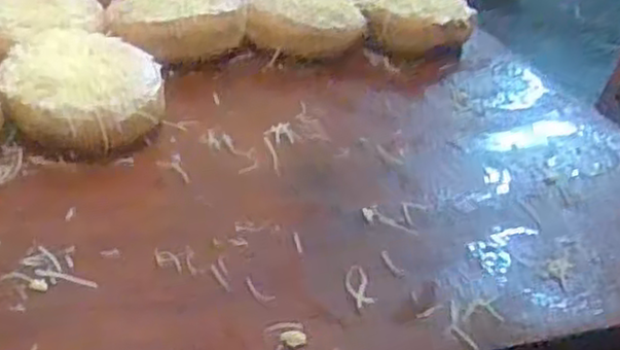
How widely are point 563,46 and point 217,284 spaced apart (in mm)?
1846

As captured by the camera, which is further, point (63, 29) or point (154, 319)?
point (63, 29)

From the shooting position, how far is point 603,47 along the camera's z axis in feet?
6.42

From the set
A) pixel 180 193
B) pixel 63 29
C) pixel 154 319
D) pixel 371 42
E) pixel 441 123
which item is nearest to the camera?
pixel 154 319

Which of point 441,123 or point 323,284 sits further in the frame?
point 441,123

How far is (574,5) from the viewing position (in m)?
2.35

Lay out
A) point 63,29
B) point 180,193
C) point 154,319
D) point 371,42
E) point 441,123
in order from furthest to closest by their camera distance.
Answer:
point 371,42, point 441,123, point 63,29, point 180,193, point 154,319

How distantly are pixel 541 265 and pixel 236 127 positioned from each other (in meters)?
0.20

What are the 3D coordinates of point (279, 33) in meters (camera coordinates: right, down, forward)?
(-0.023, -0.105, 0.565)

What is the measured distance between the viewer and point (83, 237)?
0.36m

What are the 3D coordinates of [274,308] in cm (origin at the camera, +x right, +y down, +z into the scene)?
(-1.7, 6.1, 34.6)

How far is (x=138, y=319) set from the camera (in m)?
0.33

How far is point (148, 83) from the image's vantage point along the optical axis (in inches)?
17.36

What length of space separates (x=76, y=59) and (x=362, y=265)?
0.690ft

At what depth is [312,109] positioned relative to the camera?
0.51m

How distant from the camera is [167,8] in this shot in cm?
52.6

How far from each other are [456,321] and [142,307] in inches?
5.64

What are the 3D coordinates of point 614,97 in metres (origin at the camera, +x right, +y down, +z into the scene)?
(0.545, -0.140, 1.454)

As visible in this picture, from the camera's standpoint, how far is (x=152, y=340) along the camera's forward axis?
12.50 inches

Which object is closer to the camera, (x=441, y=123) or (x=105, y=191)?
(x=105, y=191)

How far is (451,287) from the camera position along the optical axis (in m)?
0.38

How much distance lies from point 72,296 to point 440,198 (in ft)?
0.71

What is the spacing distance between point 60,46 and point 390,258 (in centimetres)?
23.7
